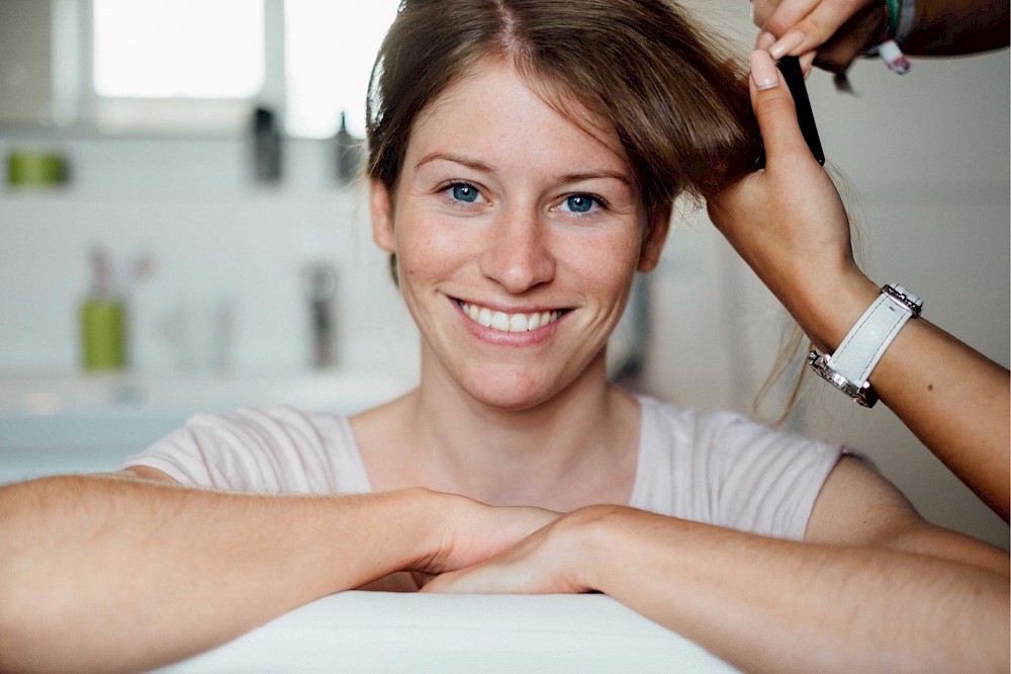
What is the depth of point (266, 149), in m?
2.541
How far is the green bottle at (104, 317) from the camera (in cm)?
243.8
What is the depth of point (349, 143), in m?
2.568
